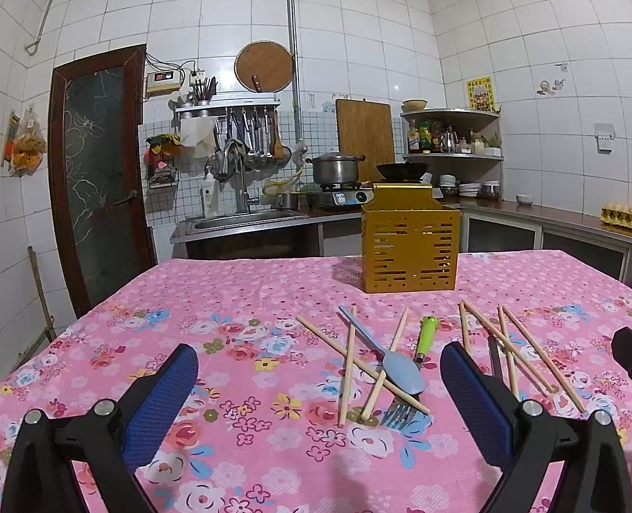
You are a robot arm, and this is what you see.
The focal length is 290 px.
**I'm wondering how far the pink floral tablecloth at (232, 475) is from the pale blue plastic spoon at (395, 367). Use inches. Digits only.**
6.8

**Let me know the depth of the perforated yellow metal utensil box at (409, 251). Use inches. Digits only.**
17.1

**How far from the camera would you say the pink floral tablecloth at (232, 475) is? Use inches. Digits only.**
6.2

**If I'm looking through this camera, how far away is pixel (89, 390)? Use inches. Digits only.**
8.7

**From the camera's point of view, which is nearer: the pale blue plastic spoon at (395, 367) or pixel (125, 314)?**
pale blue plastic spoon at (395, 367)

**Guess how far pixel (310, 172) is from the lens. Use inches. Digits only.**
68.9

